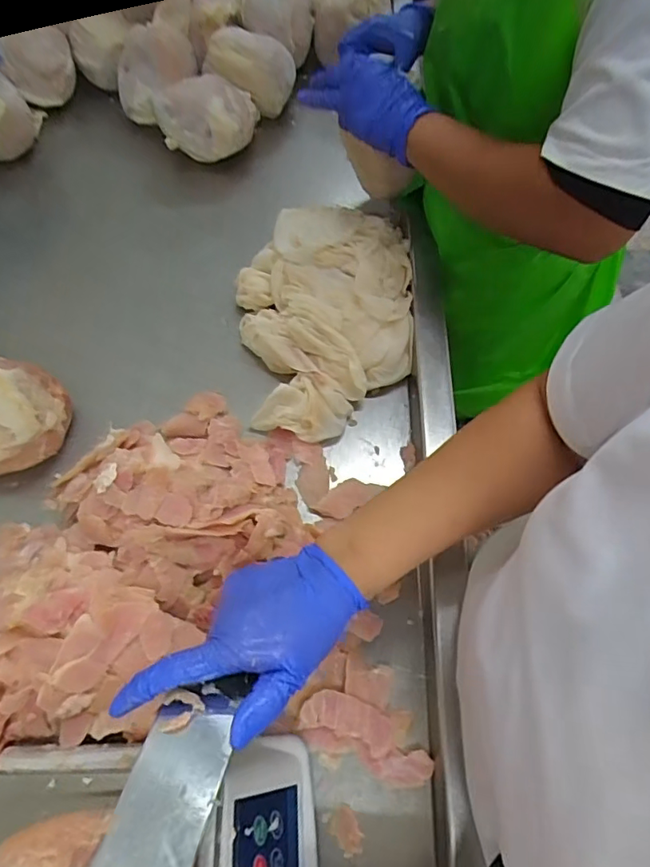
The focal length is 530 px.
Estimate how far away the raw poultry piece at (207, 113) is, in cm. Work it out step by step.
Endpoints: (155, 116), (260, 116)
True size ≈ 15.9 cm
Size in pixels = 260 − 155 = 105 px
Distance from the camera = focal length × true size ÷ size in pixels = 530 × 15.9 ÷ 105 = 80.3 cm
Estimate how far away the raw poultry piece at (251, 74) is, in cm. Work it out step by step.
Endpoints: (212, 35), (291, 95)
True size ≈ 16.0 cm
Size in pixels = √((291 − 212)² + (95 − 35)²) = 99 px
Distance from the camera = focal length × true size ÷ size in pixels = 530 × 16.0 ÷ 99 = 85.7 cm
